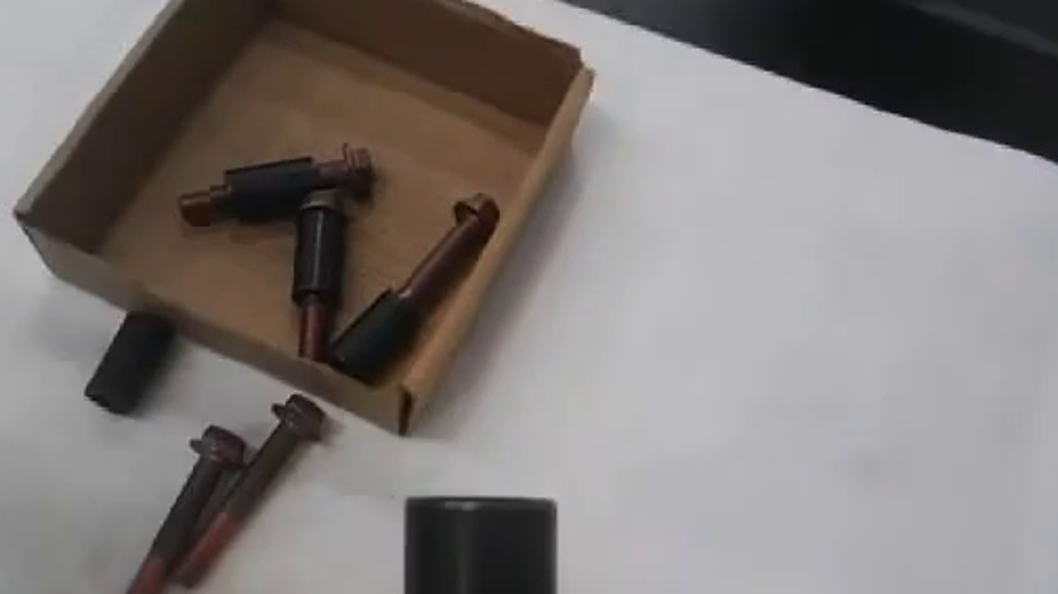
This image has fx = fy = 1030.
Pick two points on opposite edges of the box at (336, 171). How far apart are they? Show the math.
Physical size ≈ 15.6 cm
Edge pixels: (117, 70), (506, 250)
Size in pixels = √((506 - 117)² + (250 - 70)²) = 429 px
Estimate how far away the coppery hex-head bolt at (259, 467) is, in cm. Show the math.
Physical size ≈ 7.2 cm
Edge pixels: (176, 569), (312, 404)
Size in pixels = √((312 - 176)² + (569 - 404)²) = 214 px
Distance from the camera = focal length · physical size / size in pixels = 1030 · 7.2 / 214 = 34.7 cm
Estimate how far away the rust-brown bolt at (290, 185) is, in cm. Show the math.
Physical size ≈ 7.4 cm
Edge pixels: (179, 209), (372, 169)
Size in pixels = √((372 - 179)² + (209 - 169)²) = 197 px
Distance from the camera = focal length · physical size / size in pixels = 1030 · 7.4 / 197 = 38.7 cm
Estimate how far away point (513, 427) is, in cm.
37.6
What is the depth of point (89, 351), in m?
0.38
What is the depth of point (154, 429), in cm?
36.7
